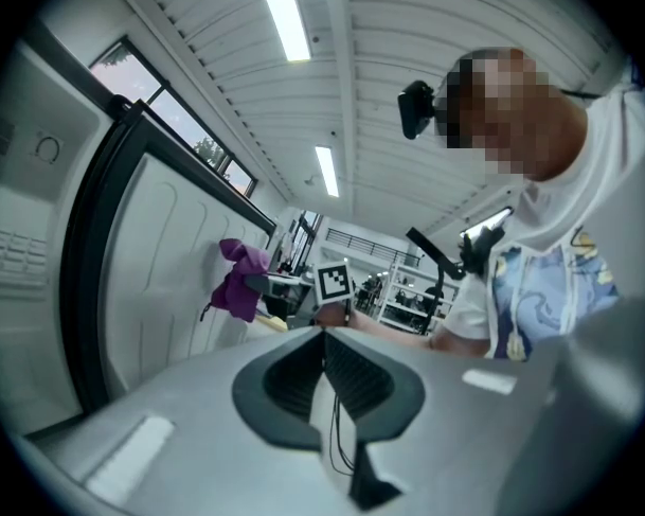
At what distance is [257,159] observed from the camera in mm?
2506

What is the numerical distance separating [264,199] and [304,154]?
1425 millimetres

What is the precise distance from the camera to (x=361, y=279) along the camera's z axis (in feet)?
13.938

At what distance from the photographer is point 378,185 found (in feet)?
7.962

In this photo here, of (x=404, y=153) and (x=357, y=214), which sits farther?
(x=357, y=214)

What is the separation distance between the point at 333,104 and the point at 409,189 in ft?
5.361

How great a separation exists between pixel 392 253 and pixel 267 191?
11.573ft

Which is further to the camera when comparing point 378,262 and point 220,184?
point 378,262

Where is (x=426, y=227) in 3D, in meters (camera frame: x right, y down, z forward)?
(2.244, -0.647, 3.094)

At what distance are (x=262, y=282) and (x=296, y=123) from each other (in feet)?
7.459

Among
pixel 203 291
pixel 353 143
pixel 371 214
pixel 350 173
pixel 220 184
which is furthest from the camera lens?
pixel 371 214

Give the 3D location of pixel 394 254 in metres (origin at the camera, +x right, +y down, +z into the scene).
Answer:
(1.977, -0.079, 4.199)

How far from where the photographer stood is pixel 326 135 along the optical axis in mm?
1738

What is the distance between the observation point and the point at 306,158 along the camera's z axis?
2362mm

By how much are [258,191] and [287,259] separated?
5.712 feet

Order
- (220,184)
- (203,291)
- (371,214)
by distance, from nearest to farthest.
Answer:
(220,184)
(203,291)
(371,214)

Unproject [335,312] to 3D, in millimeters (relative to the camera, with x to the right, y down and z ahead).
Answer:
(23, 98, 282)

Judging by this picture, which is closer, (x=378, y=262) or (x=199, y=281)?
(x=199, y=281)

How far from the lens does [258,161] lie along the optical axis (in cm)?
255.0

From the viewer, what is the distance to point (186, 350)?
0.205m

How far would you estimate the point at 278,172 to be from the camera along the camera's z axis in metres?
3.090

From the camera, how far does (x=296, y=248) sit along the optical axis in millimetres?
4114

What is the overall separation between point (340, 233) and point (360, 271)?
1.166m
